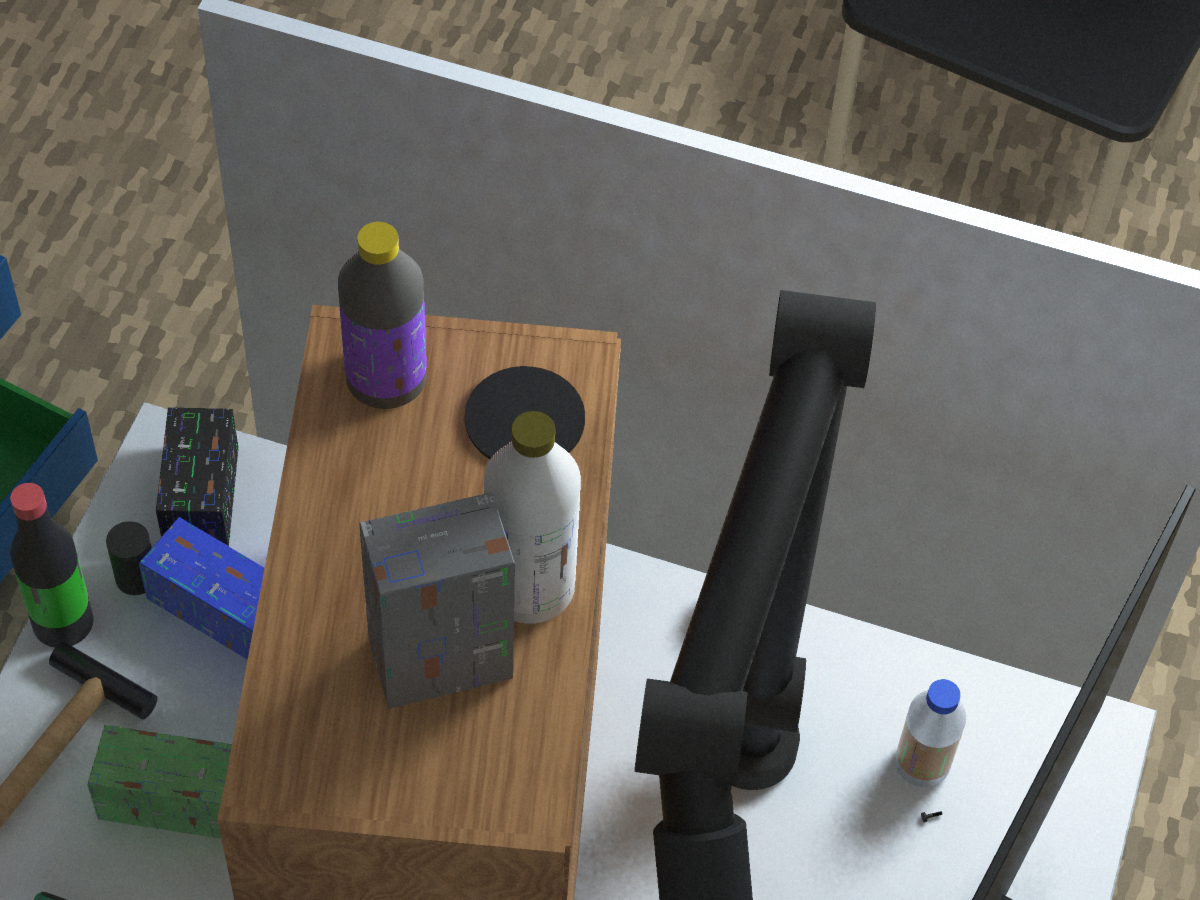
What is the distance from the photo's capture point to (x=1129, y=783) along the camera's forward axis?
2.457m

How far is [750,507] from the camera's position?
1.920 meters

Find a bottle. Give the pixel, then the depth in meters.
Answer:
[48,571], 2.379 meters

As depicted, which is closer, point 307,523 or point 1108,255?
point 307,523

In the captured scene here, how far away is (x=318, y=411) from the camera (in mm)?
2005

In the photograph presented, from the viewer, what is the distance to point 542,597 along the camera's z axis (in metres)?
1.877

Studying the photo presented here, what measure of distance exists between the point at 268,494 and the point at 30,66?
1.470 meters

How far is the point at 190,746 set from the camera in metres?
2.358

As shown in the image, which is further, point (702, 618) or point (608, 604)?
point (608, 604)

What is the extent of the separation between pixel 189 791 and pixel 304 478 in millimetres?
488

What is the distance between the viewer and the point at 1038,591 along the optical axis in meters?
2.858

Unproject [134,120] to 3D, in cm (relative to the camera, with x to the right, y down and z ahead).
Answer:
(-69.1, -48.9, 377.9)

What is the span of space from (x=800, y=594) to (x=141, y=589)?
0.701m

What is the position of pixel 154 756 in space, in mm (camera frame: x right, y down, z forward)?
(-411, 283, 2352)

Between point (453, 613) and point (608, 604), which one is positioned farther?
point (608, 604)

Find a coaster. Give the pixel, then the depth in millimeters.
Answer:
[517,398], 2014 millimeters

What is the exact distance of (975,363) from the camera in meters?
2.561

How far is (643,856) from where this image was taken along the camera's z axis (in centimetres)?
239.7

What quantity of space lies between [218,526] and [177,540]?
0.177ft
